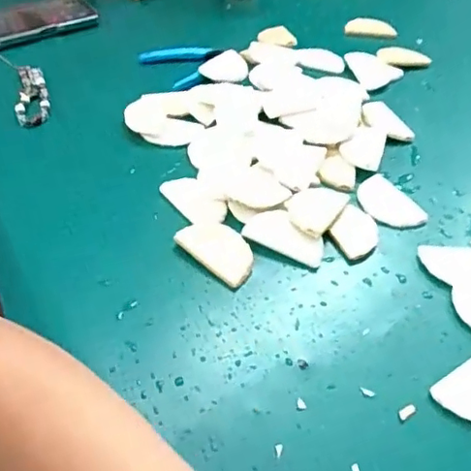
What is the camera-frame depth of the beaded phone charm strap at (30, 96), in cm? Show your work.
Edges: (36, 67), (30, 127)
Real size parallel to the image plane ≈ 6.7 cm
Size in pixels = √((36 − 30)² + (127 − 67)²) = 60 px
Focal length ≈ 570 px
Depth = focal length × real size / size in pixels = 570 × 6.7 / 60 = 63.6 cm
